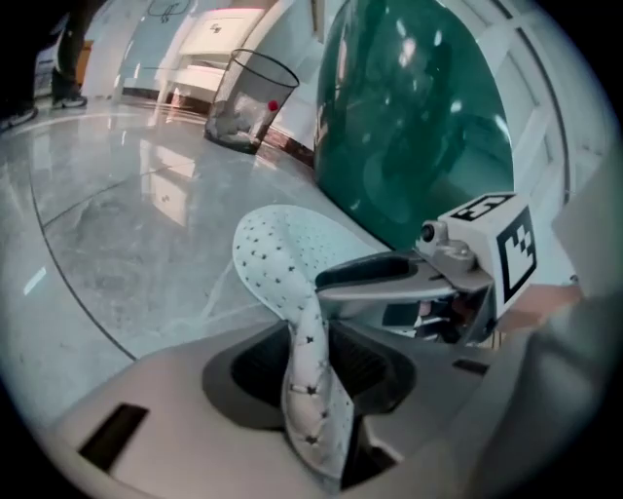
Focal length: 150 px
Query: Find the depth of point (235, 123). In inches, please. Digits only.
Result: 12.5
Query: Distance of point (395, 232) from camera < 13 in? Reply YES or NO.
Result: NO
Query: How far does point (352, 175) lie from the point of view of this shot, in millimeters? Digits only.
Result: 393
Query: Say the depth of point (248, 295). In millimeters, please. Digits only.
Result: 107
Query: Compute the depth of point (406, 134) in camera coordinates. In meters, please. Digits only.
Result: 0.279
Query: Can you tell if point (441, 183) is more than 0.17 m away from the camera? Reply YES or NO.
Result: YES
